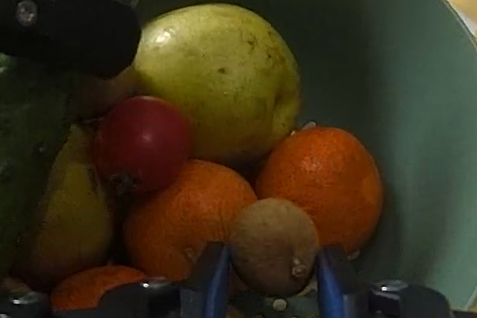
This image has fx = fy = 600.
**Sorting by position in the frame with the highest in the image listed first, which of the yellow-green fruit at (215,60) or the small red fruit at (140,150) comes first?**
The yellow-green fruit

**If someone meant to list the yellow-green fruit at (215,60) and the small red fruit at (140,150) from right to left but mistakenly went left to right, which would they name first, the small red fruit at (140,150) or the yellow-green fruit at (215,60)?**
The small red fruit

**Would a robot be mistaken if it reported that the small red fruit at (140,150) appears left of the yellow-green fruit at (215,60) in the camera image?**
No

**Suppose the green bowl at (396,71) moved straight down the image without any sideways drift. Would it end up in the right half of the frame?**
Yes

